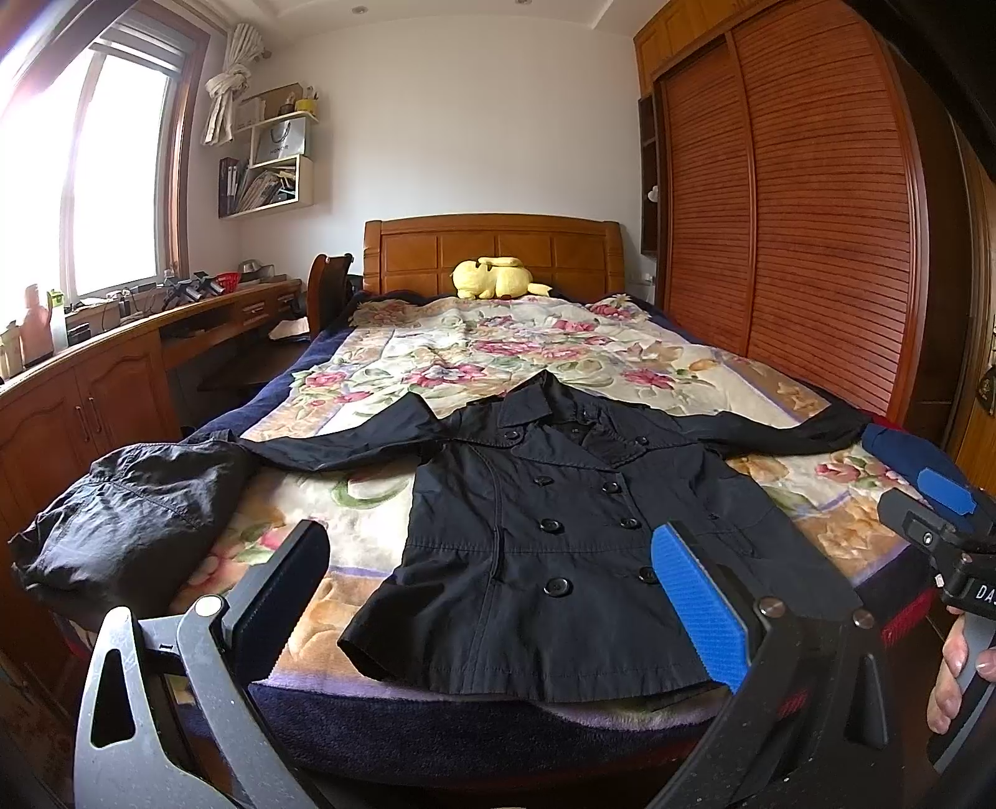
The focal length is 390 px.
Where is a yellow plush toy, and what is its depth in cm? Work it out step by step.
Position in the image: (485, 279)
Opposite edges: (452, 278), (531, 278)
Size in the image = 531 − 452 = 79 px
Physical size ≈ 38.0 cm
Depth = focal length × physical size ÷ size in the image = 390 × 38.0 ÷ 79 = 187.6 cm
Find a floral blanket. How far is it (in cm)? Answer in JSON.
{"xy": [454, 352], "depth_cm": 113.0}
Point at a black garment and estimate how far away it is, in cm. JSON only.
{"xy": [523, 588], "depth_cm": 31.7}
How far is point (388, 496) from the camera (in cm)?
48.7
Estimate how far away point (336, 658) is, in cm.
23.5
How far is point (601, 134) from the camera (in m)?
1.74
